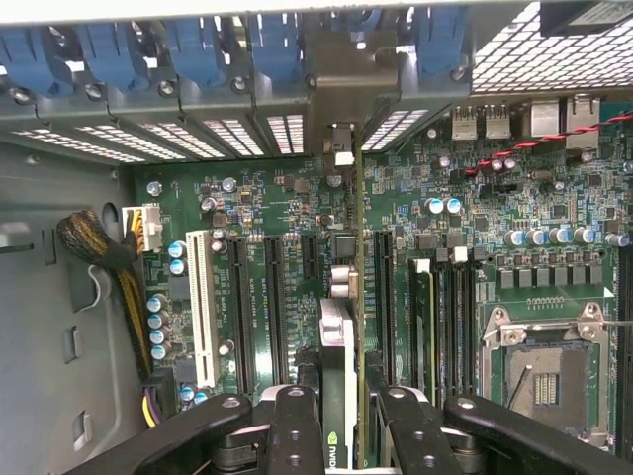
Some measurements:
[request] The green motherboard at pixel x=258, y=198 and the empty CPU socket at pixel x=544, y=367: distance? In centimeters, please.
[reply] My estimate is 19.4 cm.
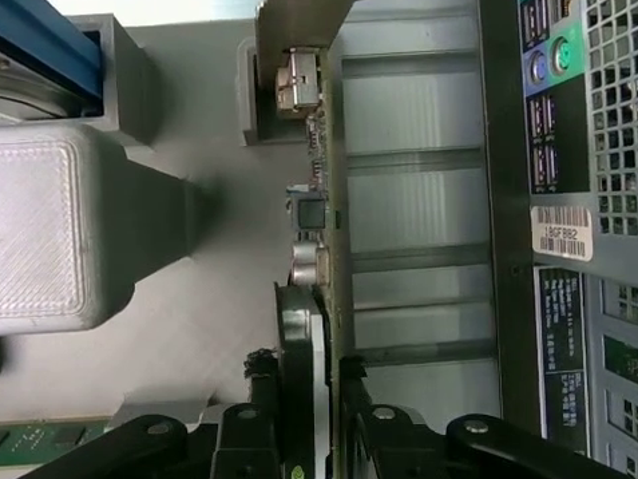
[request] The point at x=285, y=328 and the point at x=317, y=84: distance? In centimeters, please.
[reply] My estimate is 6.4 cm.
